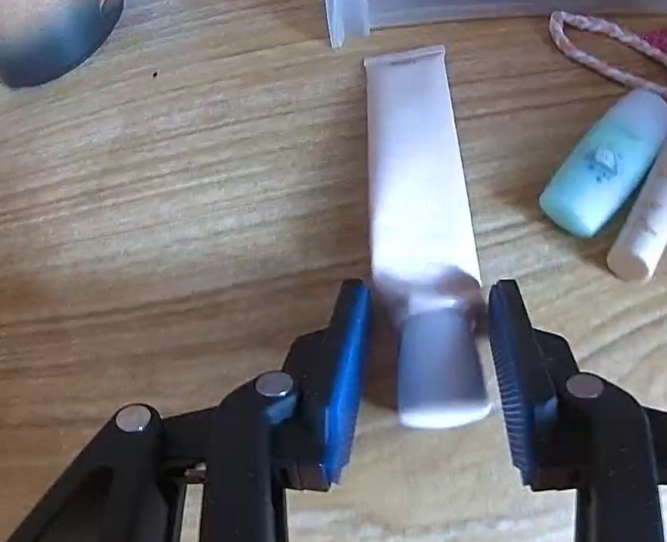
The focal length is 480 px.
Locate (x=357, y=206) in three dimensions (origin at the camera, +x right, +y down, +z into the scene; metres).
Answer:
(0.008, -0.021, 0.151)

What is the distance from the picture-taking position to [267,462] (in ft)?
0.23

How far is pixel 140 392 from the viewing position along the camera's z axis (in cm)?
13.2

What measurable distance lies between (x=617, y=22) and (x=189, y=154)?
8.25 inches

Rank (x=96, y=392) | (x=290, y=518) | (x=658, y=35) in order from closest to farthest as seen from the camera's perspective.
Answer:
(x=290, y=518) < (x=96, y=392) < (x=658, y=35)

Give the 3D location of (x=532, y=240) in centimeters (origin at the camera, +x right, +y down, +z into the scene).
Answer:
(6.1, -0.8, 13.7)

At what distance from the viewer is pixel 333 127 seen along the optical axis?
16.9 cm

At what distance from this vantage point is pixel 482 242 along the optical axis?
140mm

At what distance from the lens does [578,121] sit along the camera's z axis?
0.511ft

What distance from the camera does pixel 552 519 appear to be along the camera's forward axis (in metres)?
0.10

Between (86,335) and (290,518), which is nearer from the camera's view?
(290,518)

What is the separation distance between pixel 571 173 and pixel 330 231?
78mm

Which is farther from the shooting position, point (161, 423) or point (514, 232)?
point (514, 232)

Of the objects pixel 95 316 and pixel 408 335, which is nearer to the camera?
pixel 408 335

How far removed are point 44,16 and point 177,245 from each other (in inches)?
5.53

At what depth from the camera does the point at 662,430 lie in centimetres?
6.7

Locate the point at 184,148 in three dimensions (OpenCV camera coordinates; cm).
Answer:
(-5.9, -4.4, 17.4)

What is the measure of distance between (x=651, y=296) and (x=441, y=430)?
75mm

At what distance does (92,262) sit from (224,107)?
80 mm

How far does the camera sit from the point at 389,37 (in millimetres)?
190

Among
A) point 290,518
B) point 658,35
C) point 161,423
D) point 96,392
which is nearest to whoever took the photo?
point 161,423

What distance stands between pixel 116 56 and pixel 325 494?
0.712 feet

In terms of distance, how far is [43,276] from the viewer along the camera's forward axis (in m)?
0.15
